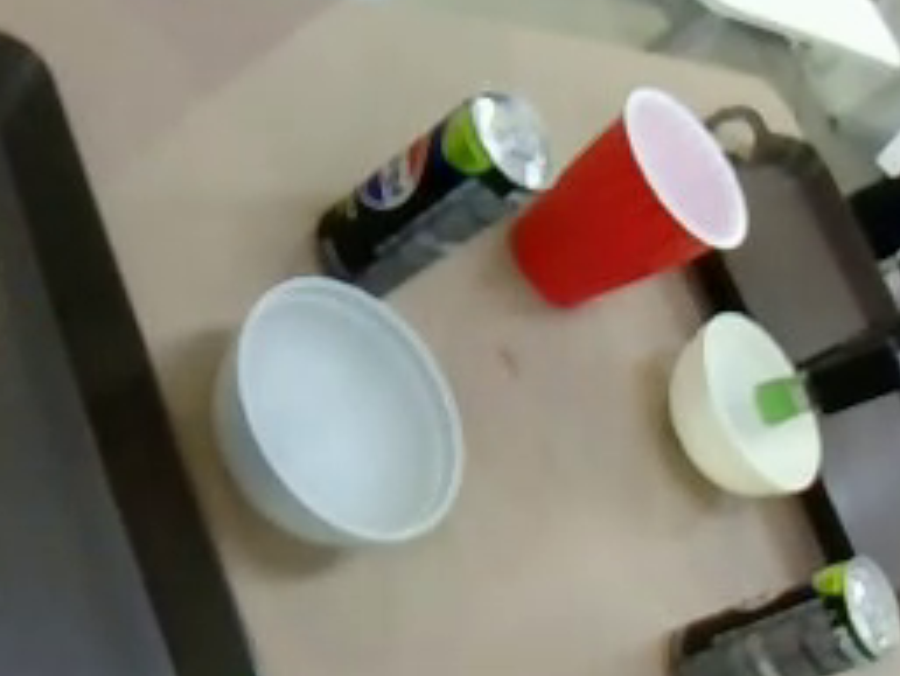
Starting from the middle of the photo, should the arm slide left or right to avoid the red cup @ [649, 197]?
left
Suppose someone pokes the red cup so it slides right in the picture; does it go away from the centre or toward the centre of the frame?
away from the centre
